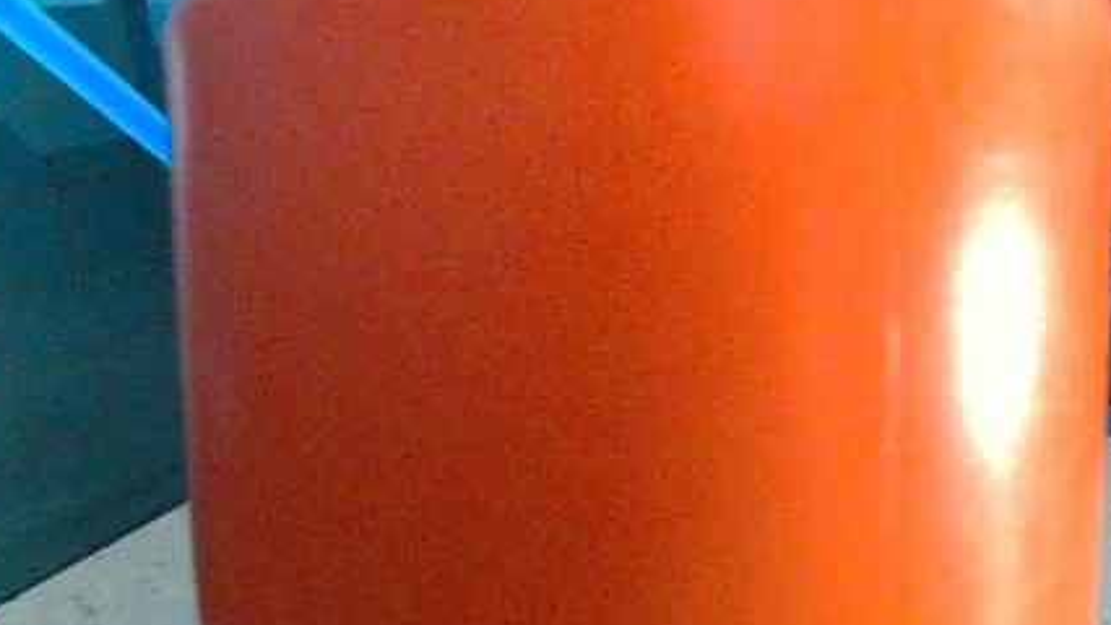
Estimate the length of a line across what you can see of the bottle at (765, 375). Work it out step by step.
Physical span ≈ 4.8 cm
Endpoints: (186, 375), (1107, 375)
Span in the image = 1107 − 186 = 921 px
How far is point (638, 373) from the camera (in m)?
0.044
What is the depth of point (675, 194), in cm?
4.3
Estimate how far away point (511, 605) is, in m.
0.046
